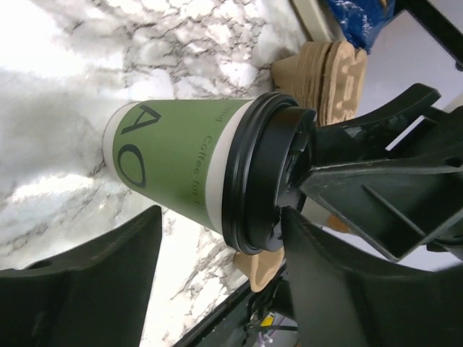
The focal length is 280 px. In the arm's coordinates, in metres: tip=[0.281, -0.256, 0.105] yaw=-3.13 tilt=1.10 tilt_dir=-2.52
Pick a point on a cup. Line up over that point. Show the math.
Cup: at (174, 163)
Where the gripper would land: (153, 193)
Gap right in the image ≈ -0.012 m, ignoring height (the point only appears right of the landing spot because of the viewpoint)
Gap up in the image ≈ 0.027 m
Image right, in the arm's axes = (cos(yaw), sin(yaw)) = (cos(-3.13), sin(-3.13)) = (-1.000, -0.012)
Image up, in the arm's axes = (-sin(yaw), cos(yaw)) = (0.012, -1.000)
Move = gap right * image right + gap up * image up = -0.012 * (-1.000, -0.012) + 0.027 * (0.012, -1.000) = (0.012, -0.027) m
Goal = tip + move = (0.281, -0.256) + (0.012, -0.027) = (0.293, -0.283) m
Length of the move = sqrt(0.012^2 + (-0.027)^2) = 0.030 m
Lined up already (within 0.02 m)? 0.030 >= 0.02, so no
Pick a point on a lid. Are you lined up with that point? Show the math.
Lid: at (253, 181)
Where the gripper would land: (153, 193)
Gap right in the image ≈ -0.007 m, ignoring height (the point only appears right of the landing spot because of the viewpoint)
Gap up in the image ≈ 0.024 m
Image right, in the arm's axes = (cos(yaw), sin(yaw)) = (cos(-3.13), sin(-3.13)) = (-1.000, -0.012)
Image up, in the arm's axes = (-sin(yaw), cos(yaw)) = (0.012, -1.000)
Move = gap right * image right + gap up * image up = -0.007 * (-1.000, -0.012) + 0.024 * (0.012, -1.000) = (0.007, -0.024) m
Goal = tip + move = (0.281, -0.256) + (0.007, -0.024) = (0.288, -0.280) m
Length of the move = sqrt(0.007^2 + (-0.024)^2) = 0.025 m
Lined up (within 0.02 m)? 0.025 >= 0.02, so no
